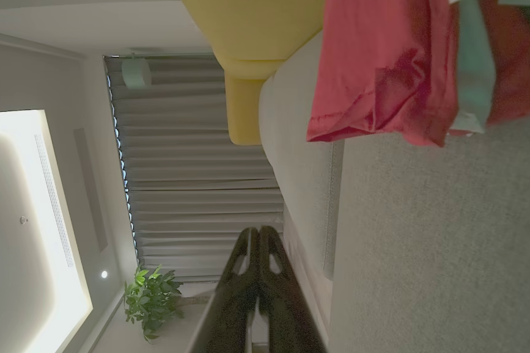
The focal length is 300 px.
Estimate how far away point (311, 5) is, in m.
0.587
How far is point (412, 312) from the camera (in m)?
0.206
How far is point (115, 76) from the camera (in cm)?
337.3
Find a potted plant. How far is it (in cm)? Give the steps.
Pixel: (153, 291)
Endpoints: (134, 275), (169, 319)
Span in the image = √((169 - 134)² + (319 - 275)²) = 56 px
Real span ≈ 67.2 cm
Distance from the camera = focal length · real span / span in the image = 300 · 67.2 / 56 = 360.0 cm
